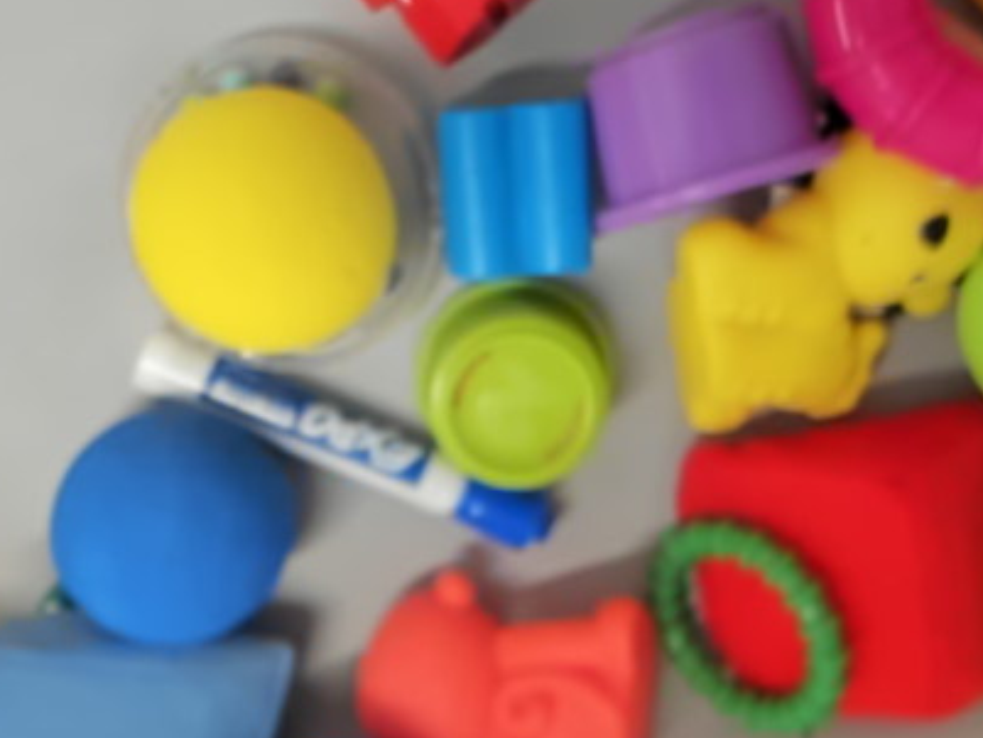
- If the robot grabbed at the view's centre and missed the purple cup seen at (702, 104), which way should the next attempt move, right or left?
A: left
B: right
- B: right
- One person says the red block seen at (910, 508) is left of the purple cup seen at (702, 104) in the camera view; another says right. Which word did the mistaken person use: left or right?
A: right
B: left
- B: left
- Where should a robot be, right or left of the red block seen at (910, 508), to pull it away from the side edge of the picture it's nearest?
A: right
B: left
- B: left
